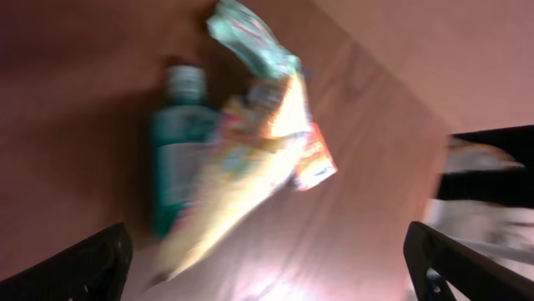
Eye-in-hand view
Please report the distance between the fingertips and the green wipes packet at <238, 28>. Roughly is fine.
About 29 cm straight-line.

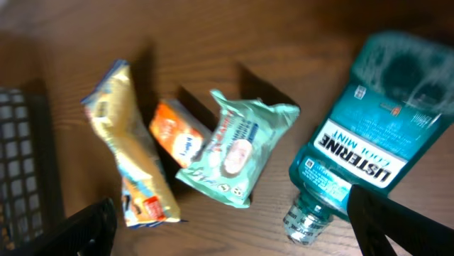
Please report the distance between the fingertips and the snack packet at <180, 132>. Roughly is fine.
About 17 cm straight-line.

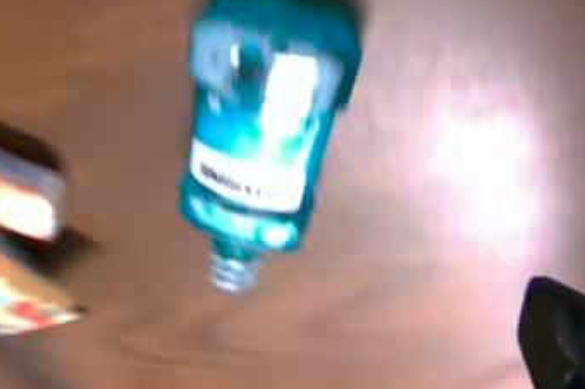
Please report the distance between the fingertips and the white barcode label at <262, 186>. Roughly is fine.
About 19 cm straight-line.

